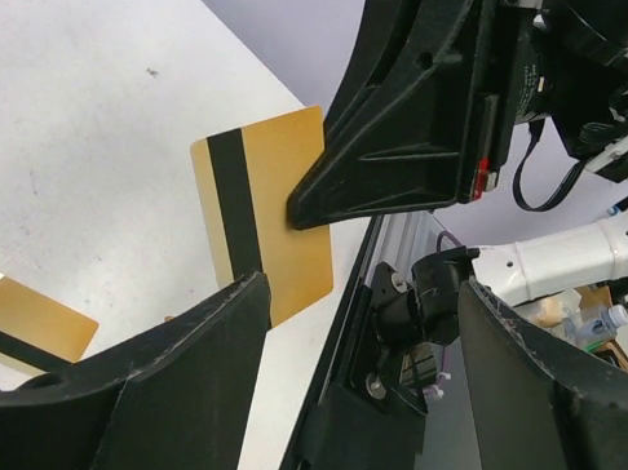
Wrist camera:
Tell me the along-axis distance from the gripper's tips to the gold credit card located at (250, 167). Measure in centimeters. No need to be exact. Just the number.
4
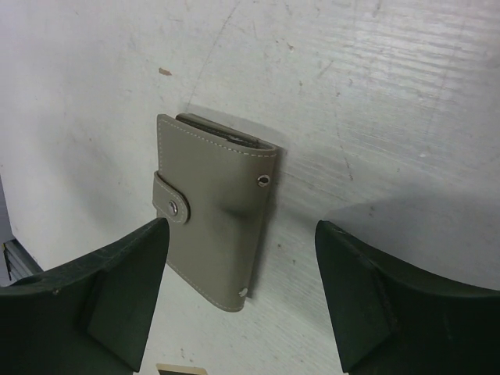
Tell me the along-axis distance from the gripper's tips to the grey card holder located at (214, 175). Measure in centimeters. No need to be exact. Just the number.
3
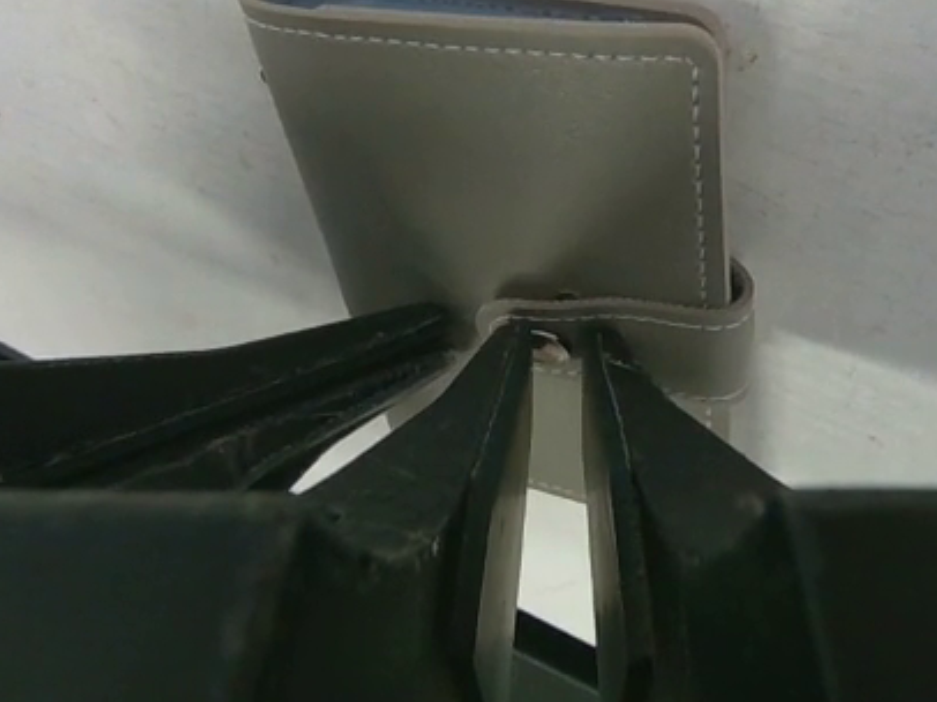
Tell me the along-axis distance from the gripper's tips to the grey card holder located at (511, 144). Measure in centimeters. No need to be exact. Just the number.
1
